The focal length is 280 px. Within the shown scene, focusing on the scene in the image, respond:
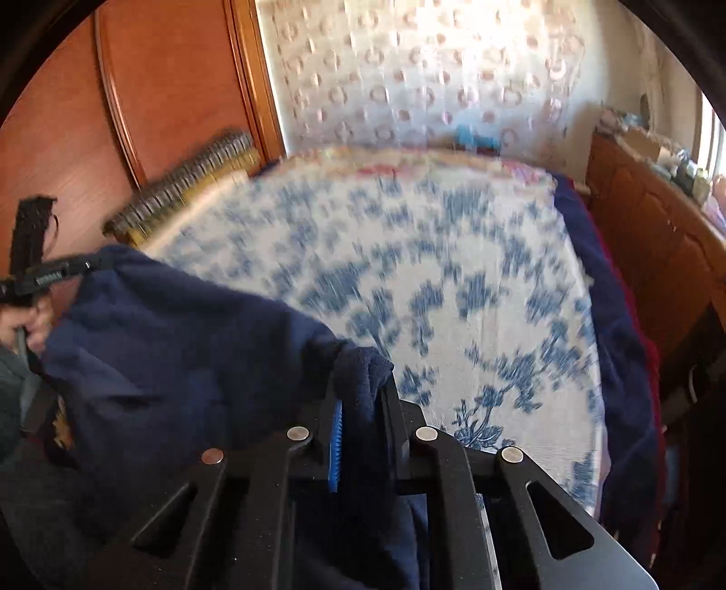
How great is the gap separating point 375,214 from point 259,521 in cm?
28.6

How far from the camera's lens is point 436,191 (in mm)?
312

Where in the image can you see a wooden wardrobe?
[159, 91]

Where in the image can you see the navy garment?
(181, 354)

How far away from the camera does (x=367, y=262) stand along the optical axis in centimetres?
23.3

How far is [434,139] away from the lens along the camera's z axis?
168.7cm

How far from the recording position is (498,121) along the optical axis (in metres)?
1.404

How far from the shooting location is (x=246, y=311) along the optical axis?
16.3 cm

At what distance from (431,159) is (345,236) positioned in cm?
109.9

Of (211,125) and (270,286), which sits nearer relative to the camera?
(270,286)

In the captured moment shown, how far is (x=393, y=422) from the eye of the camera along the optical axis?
8.2 cm

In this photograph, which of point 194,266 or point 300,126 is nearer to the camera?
point 194,266

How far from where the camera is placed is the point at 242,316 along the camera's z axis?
16.2cm

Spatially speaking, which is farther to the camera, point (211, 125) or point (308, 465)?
point (211, 125)

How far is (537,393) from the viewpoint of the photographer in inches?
5.42

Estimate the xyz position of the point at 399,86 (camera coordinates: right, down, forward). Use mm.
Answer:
(265, -1540, 1457)

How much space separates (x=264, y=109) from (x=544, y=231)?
7.468ft

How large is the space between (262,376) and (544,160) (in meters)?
2.163

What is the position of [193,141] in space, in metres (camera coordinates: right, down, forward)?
(-0.672, -0.681, 0.824)
